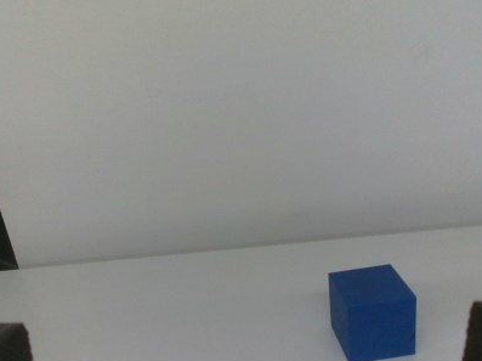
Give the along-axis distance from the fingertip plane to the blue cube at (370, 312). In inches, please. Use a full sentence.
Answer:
For the fingertips to be even with the blue cube at (370, 312), the arm must advance 9.3 in.
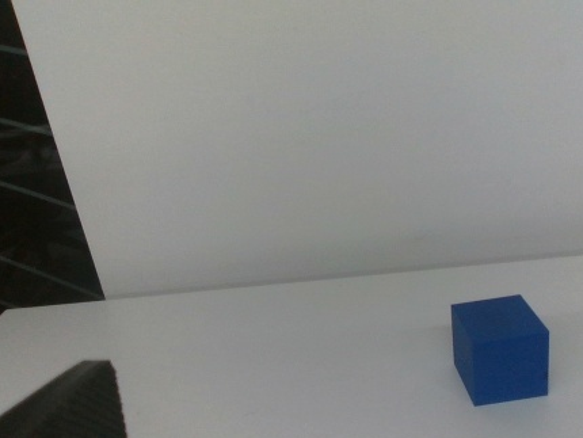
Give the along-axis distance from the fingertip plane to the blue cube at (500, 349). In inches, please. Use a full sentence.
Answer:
For the fingertips to be even with the blue cube at (500, 349), the arm must advance 9.3 in.
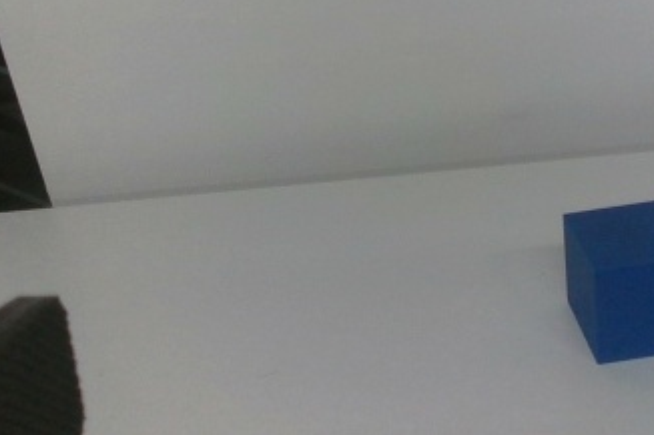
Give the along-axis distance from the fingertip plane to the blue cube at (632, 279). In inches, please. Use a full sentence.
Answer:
For the fingertips to be even with the blue cube at (632, 279), the arm must advance 9.3 in.
